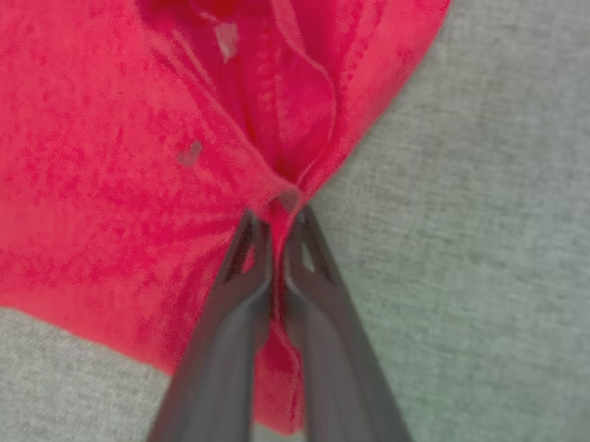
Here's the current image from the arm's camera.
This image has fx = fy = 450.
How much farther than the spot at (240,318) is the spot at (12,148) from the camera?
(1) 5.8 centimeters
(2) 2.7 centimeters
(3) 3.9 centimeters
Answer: 2
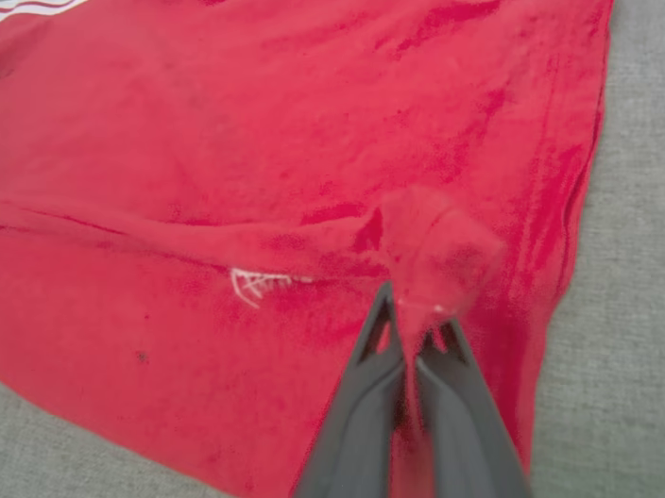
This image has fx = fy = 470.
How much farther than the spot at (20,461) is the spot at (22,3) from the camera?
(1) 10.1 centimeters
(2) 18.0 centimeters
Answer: 2
